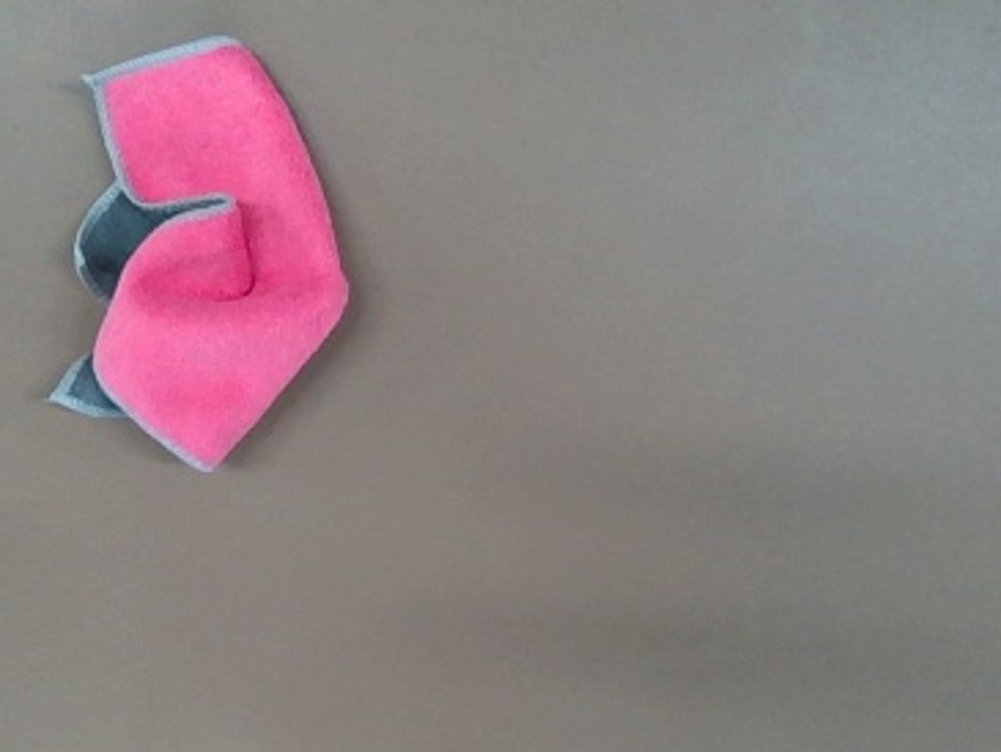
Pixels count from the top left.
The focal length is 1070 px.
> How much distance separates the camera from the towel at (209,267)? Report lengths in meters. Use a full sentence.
The distance from the camera to the towel at (209,267) is 0.540 meters.
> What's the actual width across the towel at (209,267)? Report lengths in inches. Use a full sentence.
Width-wise, the towel at (209,267) comes in at 5.5 inches.
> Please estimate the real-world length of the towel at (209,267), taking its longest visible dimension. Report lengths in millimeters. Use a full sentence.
The longest measurement of the towel at (209,267) is around 214 millimeters.
